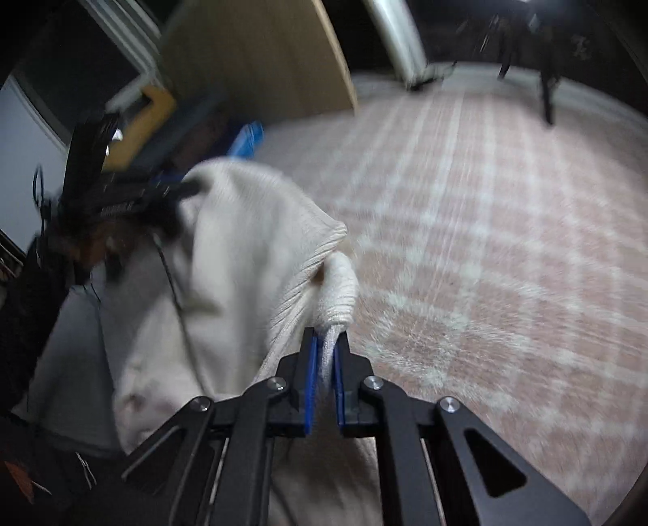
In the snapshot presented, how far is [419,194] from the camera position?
22.8cm

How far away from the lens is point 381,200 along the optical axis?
0.25 m

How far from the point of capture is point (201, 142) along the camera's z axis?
13.83 inches

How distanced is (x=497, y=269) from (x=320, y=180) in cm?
23.7

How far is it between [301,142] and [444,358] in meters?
0.40

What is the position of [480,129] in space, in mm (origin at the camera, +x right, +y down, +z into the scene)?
(200, -183, 240)

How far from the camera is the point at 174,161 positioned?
1.053 feet

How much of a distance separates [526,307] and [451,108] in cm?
31.6

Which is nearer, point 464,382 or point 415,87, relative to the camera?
point 464,382

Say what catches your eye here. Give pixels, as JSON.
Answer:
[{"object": "thin black cable", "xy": [171, 284]}, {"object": "sweater", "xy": [235, 251]}]

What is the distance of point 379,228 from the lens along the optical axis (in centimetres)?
22.7

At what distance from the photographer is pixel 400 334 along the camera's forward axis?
16.9 cm

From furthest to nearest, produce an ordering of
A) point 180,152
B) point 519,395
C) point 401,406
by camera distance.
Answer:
point 180,152
point 519,395
point 401,406

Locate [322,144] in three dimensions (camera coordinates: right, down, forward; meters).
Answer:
(-0.004, -0.202, 0.366)

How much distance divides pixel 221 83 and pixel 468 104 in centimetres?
49.9

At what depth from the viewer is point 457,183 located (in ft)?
0.70

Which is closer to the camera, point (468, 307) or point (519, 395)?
point (519, 395)

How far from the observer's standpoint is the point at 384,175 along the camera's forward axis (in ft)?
0.86
